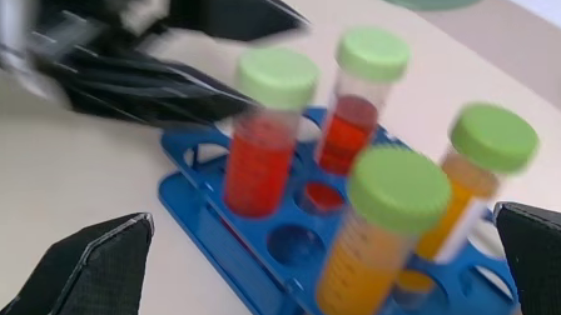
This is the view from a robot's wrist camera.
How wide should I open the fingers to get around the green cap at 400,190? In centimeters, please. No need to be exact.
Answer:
3 centimetres
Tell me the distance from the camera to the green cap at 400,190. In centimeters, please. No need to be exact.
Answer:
16 centimetres
